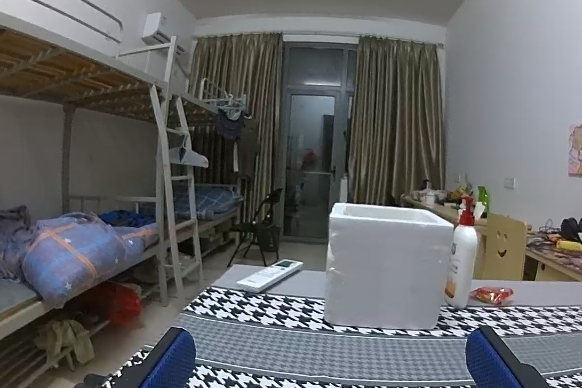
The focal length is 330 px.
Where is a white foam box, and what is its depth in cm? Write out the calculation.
Position in the image: (387, 255)
Edge pixels: (326, 263), (446, 271)
Size in the image = sqrt((446 - 326)^2 + (271 - 263)^2) = 120 px
Actual size: about 17.3 cm
Distance = focal length * actual size / size in the image = 330 * 17.3 / 120 = 47.6 cm
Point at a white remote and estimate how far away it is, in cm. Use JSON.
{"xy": [272, 275], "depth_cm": 62.6}
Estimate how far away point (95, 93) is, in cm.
168.2
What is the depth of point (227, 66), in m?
3.793
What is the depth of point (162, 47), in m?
1.775
